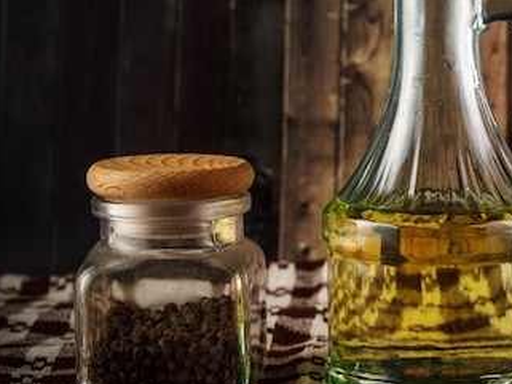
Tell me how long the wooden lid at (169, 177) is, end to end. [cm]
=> 6.1 cm
